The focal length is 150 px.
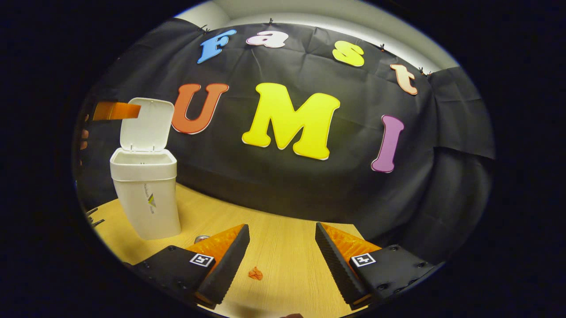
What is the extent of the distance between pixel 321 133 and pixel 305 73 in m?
0.375

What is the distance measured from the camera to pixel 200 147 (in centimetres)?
62.6

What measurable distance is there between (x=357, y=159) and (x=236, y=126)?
24.04 inches

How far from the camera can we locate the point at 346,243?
0.302ft

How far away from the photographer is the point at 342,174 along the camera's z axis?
64.7cm

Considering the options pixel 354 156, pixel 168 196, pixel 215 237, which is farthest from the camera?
pixel 354 156

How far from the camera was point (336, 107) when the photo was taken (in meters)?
0.592

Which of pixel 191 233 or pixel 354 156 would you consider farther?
pixel 354 156

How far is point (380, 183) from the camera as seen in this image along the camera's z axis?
2.138ft

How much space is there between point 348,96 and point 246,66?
0.561 meters

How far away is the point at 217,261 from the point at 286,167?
58.8cm

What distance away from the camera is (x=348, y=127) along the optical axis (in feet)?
1.987

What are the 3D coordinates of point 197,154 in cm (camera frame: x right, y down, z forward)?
(-46.7, -5.5, 63.4)

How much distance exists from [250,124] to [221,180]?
0.354m

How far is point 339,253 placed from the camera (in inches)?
3.05

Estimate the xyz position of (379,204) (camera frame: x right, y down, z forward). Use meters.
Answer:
(0.567, 0.282, 0.684)

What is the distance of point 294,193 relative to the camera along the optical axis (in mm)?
687

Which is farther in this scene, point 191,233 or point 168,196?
point 191,233

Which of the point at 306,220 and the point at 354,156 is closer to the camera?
the point at 354,156

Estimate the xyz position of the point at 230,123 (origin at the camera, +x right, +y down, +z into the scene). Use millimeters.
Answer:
(-261, -215, 602)

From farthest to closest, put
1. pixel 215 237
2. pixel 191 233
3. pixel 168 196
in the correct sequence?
pixel 191 233
pixel 168 196
pixel 215 237

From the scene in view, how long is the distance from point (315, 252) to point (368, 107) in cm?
80.7

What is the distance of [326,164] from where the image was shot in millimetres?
642
